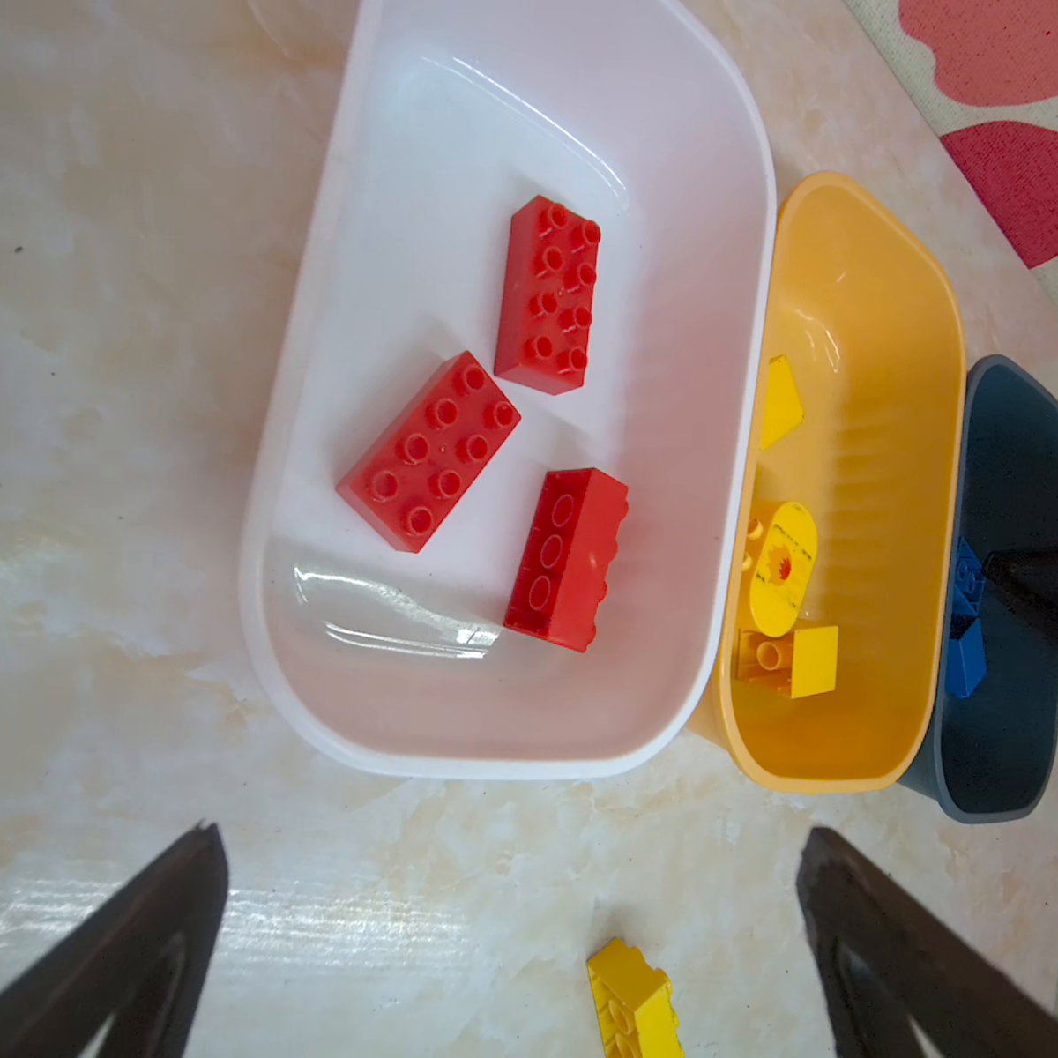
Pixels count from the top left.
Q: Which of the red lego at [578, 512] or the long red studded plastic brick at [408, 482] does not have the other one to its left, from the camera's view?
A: the long red studded plastic brick
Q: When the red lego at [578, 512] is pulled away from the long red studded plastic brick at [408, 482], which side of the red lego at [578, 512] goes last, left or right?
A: left
